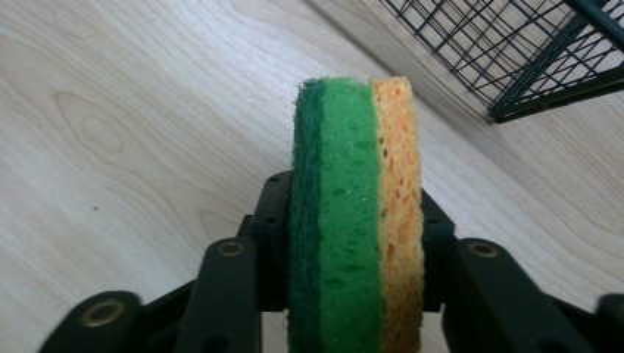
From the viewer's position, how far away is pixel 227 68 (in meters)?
0.165

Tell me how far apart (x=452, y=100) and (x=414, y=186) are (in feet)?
0.381

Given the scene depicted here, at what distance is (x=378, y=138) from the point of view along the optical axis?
0.067m

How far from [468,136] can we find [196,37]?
150mm

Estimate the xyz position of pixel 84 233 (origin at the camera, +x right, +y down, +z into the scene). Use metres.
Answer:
(-0.118, 0.030, 0.165)

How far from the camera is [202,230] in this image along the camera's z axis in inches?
6.49

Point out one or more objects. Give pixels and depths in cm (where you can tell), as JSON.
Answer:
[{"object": "black wire basket", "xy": [515, 66]}, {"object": "sponge", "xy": [356, 221], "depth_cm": 6.3}]

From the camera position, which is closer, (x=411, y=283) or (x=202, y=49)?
(x=411, y=283)

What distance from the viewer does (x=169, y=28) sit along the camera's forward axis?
16.6cm

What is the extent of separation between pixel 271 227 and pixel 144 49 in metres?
0.141

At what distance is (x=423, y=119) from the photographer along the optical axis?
16.4cm

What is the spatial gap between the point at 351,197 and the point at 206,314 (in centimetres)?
3.3

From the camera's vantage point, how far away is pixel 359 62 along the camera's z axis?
16.5 centimetres

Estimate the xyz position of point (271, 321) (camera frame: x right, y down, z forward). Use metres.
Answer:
(-0.020, 0.075, 0.164)

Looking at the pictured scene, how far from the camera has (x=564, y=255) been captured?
163 mm

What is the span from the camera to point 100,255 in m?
0.165
